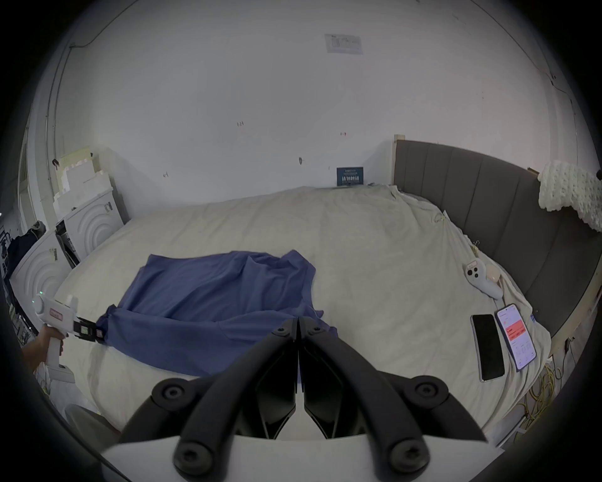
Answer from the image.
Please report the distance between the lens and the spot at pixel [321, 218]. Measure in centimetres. 65.9cm
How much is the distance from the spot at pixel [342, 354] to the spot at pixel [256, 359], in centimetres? 3.6cm
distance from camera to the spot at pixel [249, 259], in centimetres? 42.4cm
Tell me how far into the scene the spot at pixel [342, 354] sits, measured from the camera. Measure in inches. 2.6in
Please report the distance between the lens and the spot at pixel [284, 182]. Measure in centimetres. 109.1cm
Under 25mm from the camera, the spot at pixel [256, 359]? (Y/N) N
